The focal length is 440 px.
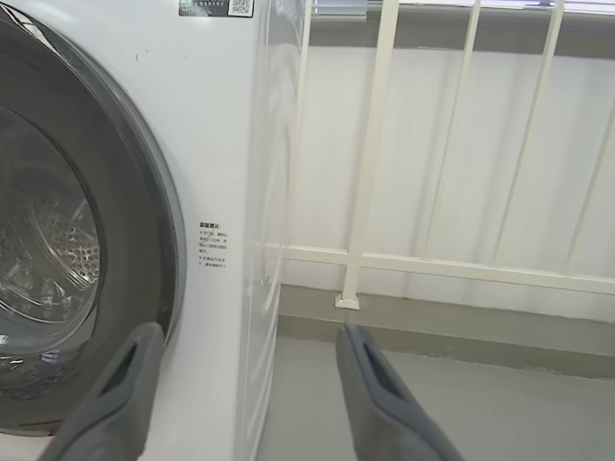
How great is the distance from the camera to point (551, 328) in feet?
4.654

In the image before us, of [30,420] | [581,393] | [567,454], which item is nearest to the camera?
[30,420]

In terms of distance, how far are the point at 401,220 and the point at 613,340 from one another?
70.0 cm

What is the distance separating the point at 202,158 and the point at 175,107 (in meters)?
0.051

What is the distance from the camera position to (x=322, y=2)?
51.85 inches

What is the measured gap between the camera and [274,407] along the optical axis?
3.136ft

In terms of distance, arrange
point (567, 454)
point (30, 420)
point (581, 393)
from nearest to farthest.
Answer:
point (30, 420)
point (567, 454)
point (581, 393)

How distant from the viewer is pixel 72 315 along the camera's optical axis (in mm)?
499

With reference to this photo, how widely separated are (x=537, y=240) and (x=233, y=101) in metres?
1.264

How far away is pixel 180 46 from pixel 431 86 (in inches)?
41.94

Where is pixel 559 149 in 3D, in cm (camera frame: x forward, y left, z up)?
(138.6, -69.2, 21.5)

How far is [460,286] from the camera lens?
4.908 feet

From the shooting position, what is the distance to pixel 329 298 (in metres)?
1.441

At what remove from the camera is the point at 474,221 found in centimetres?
141.6

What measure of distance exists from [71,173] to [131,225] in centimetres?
11.5

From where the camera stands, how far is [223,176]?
42.9 cm

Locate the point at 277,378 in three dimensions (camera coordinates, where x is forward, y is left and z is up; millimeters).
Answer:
(1070, 72, -371)

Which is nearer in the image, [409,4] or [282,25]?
[282,25]

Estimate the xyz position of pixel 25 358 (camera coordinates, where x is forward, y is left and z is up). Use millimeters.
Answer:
(490, 354, -158)

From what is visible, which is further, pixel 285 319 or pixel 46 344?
pixel 285 319

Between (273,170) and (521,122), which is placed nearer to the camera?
(273,170)

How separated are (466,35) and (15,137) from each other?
1.190m

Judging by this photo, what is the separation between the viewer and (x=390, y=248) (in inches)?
56.61
